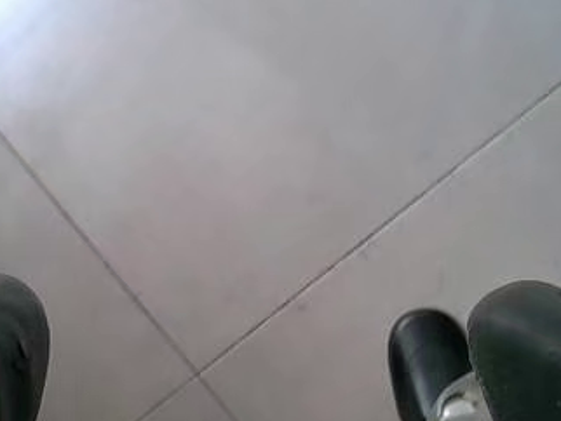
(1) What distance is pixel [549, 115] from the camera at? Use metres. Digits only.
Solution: 0.637
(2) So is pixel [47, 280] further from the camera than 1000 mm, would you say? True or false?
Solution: false
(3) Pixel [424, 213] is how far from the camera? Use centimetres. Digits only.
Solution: 64.0
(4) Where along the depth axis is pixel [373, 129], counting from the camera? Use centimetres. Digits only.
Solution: 64.2
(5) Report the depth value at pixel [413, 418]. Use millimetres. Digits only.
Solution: 594
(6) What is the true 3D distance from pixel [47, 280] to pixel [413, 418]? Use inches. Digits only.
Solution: 14.2
